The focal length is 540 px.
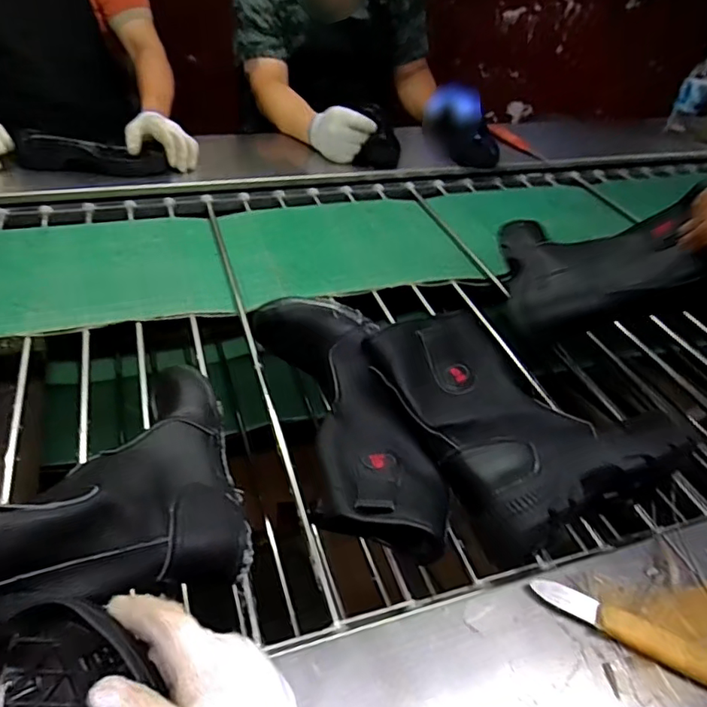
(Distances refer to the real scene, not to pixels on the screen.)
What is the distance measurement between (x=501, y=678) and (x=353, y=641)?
0.115 metres

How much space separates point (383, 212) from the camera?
1.028 m

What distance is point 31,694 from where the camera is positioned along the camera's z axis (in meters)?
0.340

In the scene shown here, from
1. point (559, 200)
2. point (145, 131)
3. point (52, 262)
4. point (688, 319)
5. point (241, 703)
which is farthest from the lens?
point (559, 200)

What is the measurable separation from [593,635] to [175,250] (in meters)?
0.755

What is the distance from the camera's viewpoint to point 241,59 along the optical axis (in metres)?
1.256

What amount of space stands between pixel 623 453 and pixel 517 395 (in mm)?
111

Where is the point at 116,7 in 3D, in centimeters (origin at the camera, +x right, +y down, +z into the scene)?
(-53.5, -78.3, 118.3)

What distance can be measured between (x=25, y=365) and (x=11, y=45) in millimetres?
910

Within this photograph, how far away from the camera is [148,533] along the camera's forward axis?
42.1cm

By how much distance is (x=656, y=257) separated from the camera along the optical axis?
642 mm

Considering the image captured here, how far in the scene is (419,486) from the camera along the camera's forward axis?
1.761ft

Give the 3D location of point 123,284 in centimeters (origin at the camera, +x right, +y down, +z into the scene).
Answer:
(-34.8, -10.4, 79.2)

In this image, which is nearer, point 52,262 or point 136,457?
point 136,457

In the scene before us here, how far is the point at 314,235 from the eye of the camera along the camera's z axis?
0.931 metres

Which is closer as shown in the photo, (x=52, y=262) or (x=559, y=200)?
(x=52, y=262)

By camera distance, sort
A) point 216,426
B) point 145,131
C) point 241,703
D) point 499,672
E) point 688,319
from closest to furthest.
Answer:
1. point 241,703
2. point 499,672
3. point 216,426
4. point 688,319
5. point 145,131

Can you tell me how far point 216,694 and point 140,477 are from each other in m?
0.199

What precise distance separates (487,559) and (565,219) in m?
0.790

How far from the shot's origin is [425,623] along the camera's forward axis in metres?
0.440

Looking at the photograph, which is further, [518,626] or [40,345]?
[40,345]

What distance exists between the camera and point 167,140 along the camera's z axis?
0.988 meters

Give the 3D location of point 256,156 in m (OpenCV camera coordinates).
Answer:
(-0.247, -0.498, 1.345)
